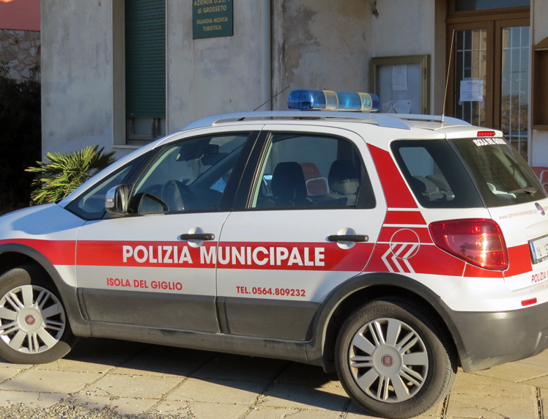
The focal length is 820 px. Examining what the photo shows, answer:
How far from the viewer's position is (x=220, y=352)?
5900 mm

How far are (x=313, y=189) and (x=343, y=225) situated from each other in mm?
356

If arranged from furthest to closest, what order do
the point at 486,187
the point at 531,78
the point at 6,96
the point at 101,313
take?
the point at 6,96 → the point at 531,78 → the point at 101,313 → the point at 486,187

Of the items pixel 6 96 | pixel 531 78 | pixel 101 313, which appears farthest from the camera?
pixel 6 96

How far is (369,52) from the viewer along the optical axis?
10.7 m

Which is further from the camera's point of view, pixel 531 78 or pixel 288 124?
pixel 531 78

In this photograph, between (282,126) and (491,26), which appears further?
(491,26)

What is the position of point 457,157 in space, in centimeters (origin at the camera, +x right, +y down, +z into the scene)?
(104, -29, 462)

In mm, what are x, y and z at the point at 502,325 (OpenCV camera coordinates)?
(1245, 633, 4426)

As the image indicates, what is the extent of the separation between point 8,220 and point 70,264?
70 centimetres

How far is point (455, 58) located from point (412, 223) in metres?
6.22

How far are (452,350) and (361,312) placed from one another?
0.55m

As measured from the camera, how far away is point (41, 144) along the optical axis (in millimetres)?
14229

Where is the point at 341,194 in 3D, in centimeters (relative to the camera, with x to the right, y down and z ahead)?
(40, -9, 481)

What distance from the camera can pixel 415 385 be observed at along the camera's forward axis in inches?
180

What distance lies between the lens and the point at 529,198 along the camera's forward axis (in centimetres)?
484

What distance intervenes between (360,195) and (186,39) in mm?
6809

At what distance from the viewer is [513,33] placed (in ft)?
31.9

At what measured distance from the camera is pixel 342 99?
18.3ft

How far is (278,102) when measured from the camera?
392 inches

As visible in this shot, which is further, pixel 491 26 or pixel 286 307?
pixel 491 26

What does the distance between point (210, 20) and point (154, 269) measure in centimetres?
606

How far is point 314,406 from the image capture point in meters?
4.88
